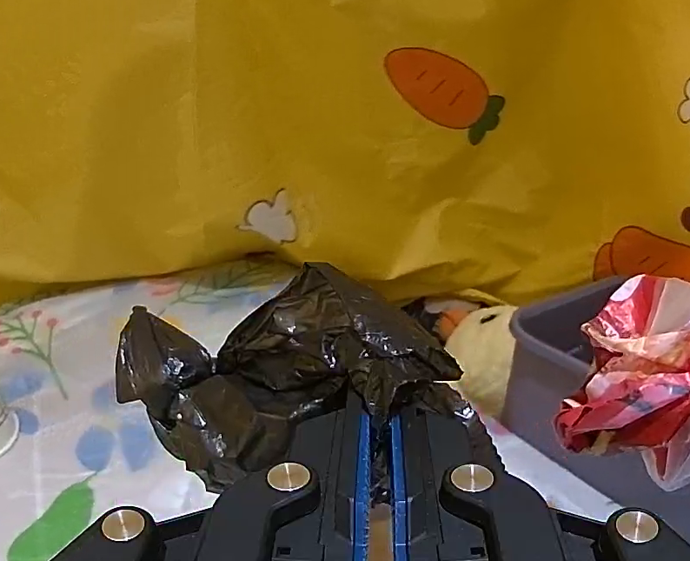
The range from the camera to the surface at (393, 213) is 61 centimeters.
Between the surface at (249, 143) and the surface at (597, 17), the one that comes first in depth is the surface at (249, 143).
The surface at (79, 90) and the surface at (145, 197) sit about 11 centimeters from each other.
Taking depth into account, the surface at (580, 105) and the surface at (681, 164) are 15 centimeters apart.
